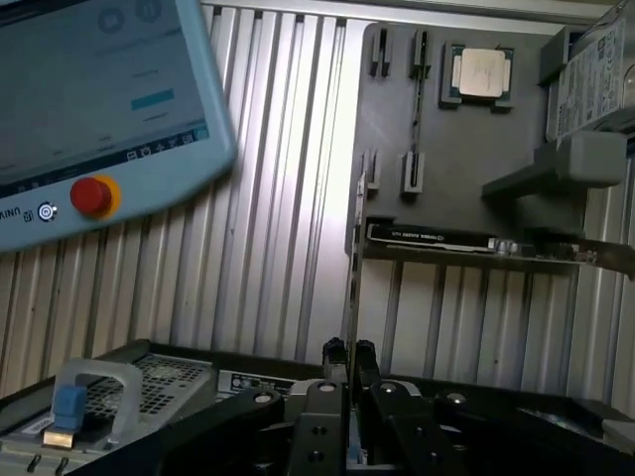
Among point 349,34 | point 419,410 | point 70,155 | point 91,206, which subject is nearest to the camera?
point 419,410

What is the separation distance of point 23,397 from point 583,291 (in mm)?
427

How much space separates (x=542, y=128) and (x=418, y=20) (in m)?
0.150

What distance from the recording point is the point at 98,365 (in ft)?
0.751

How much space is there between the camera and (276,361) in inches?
13.47

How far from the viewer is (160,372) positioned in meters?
0.311

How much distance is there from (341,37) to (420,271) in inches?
9.04

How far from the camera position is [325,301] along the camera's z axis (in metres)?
0.354

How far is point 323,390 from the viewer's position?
112mm

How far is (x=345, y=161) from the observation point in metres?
0.356

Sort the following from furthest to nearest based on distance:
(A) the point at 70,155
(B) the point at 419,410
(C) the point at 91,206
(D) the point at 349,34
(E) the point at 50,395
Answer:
(D) the point at 349,34, (A) the point at 70,155, (C) the point at 91,206, (E) the point at 50,395, (B) the point at 419,410

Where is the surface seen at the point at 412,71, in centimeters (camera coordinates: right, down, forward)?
(8.6, -15.4, 35.0)

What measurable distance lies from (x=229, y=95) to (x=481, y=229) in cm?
26.0

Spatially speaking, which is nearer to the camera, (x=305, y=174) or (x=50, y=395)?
(x=50, y=395)

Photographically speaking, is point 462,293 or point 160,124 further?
point 462,293

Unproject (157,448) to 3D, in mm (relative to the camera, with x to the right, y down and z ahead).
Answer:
(-32, 41, 77)

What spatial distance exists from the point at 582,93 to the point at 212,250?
0.325 metres

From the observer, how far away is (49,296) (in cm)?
36.0

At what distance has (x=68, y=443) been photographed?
20.0 centimetres

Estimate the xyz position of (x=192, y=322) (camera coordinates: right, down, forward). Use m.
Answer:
(-0.113, 0.073, 0.355)

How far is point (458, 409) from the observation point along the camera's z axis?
98 millimetres

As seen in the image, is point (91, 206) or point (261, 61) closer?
point (91, 206)

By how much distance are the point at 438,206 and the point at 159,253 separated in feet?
0.843
